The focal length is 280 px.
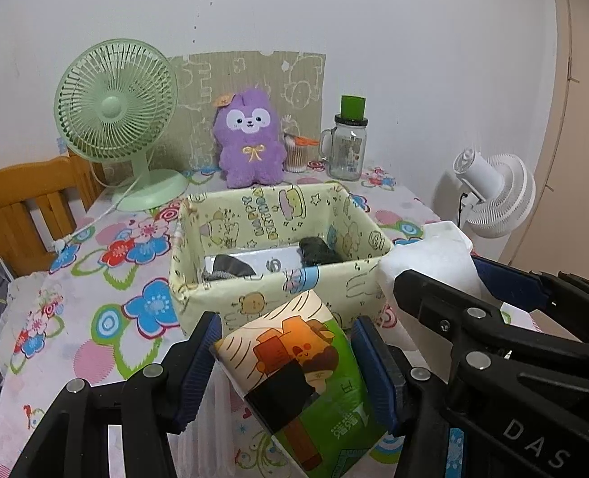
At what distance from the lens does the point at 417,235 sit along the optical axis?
437mm

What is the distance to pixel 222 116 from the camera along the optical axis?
0.526 meters

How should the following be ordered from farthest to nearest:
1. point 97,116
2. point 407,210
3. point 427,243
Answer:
point 407,210
point 97,116
point 427,243

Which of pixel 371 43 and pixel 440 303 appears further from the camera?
pixel 371 43

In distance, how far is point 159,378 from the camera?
0.069 meters

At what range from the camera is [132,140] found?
1.234ft

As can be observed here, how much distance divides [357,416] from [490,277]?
0.102m

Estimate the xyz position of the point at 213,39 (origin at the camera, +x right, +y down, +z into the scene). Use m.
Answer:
(-0.172, -0.443, 0.475)

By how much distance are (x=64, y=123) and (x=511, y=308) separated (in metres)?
0.746

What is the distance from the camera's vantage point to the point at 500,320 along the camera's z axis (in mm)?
70

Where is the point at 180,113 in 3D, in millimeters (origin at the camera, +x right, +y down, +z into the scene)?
(-260, -293, 556)

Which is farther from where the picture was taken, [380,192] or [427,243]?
[380,192]

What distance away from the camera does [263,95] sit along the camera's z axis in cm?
56.3

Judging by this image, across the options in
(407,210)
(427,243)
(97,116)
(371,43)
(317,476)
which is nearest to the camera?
(317,476)

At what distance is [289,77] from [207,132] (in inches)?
9.12

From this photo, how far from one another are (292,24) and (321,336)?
65.9 centimetres

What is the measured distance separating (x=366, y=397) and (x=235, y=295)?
0.419 feet

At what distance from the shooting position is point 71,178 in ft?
1.663

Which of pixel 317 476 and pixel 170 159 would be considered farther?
pixel 170 159

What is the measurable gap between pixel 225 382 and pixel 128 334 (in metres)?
0.126

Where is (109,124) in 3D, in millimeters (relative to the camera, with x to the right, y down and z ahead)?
(-283, -181, 332)

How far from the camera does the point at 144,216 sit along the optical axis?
45.6cm

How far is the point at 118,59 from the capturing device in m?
0.288
